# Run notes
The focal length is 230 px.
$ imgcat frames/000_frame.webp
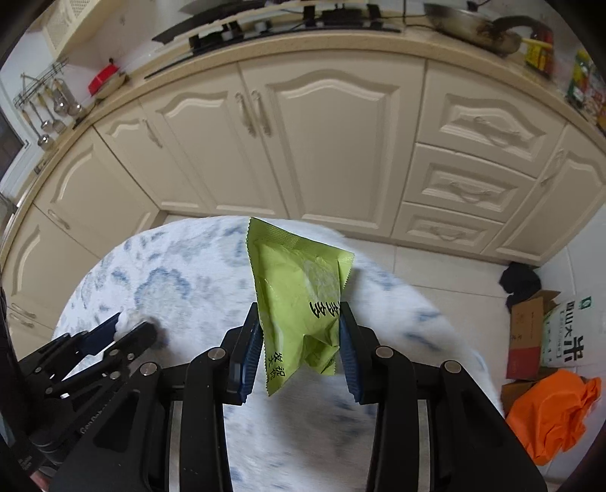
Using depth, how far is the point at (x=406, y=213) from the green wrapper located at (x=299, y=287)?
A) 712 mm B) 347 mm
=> A) 712 mm
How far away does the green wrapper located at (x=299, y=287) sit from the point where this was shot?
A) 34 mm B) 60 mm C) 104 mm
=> C) 104 mm
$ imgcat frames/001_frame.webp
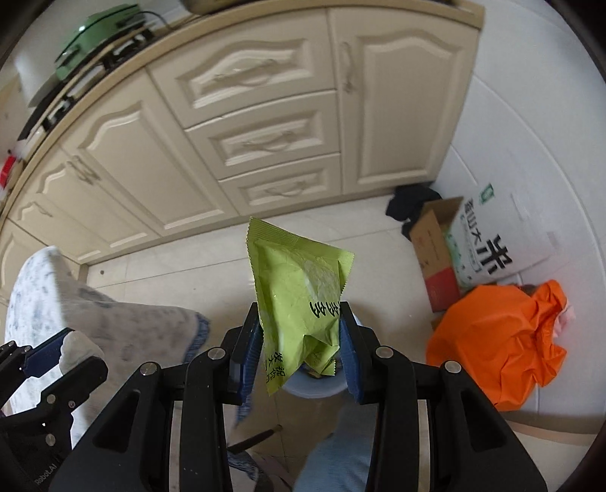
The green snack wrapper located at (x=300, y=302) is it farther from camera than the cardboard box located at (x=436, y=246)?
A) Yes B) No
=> B) No
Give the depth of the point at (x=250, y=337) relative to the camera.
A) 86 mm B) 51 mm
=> A) 86 mm
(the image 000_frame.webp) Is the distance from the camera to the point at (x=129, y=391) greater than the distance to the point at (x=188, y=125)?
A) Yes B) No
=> B) No
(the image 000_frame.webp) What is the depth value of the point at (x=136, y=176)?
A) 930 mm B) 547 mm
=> A) 930 mm
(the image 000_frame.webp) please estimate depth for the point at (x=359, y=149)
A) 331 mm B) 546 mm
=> B) 546 mm
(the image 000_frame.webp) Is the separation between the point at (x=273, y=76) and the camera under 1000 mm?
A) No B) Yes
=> B) Yes
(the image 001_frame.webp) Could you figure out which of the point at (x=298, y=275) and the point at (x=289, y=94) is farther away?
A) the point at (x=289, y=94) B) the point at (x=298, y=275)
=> A) the point at (x=289, y=94)
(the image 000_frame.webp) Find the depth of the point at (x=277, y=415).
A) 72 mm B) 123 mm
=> B) 123 mm
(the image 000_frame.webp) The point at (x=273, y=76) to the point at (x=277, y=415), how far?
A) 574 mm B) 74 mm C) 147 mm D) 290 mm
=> A) 574 mm
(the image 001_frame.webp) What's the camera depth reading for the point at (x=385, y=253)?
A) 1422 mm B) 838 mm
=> B) 838 mm
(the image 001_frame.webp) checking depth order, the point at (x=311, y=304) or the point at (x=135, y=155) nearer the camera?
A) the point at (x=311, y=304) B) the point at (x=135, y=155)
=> A) the point at (x=311, y=304)
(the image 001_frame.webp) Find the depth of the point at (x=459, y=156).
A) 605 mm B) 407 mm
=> A) 605 mm
